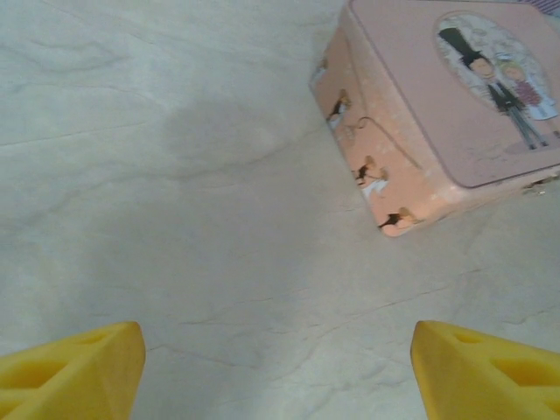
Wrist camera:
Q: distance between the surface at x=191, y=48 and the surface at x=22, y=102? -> roughly 143 millimeters
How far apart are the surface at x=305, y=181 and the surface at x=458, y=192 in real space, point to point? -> ~115 millimeters
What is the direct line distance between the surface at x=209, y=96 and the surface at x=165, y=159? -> I get 74 millimeters.
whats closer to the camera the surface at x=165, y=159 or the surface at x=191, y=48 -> It's the surface at x=165, y=159.
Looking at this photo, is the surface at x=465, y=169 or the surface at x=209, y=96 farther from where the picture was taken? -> The surface at x=209, y=96 is more distant.
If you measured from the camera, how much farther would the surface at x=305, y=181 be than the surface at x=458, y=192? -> I'd say 72 millimeters.
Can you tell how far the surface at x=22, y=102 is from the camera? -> That's 245 millimeters.
